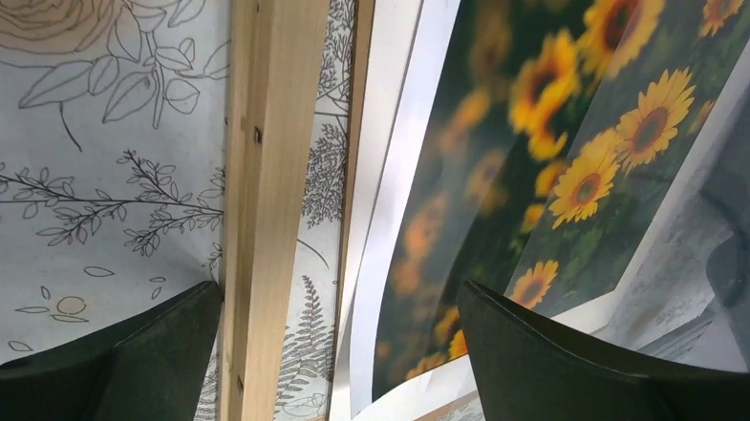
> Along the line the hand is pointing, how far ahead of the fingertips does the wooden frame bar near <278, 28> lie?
0.028 m forward.
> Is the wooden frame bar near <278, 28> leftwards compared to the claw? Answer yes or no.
Yes
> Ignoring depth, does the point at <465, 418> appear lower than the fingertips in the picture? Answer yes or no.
Yes.
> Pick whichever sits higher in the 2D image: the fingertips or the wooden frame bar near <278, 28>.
The wooden frame bar near <278, 28>.
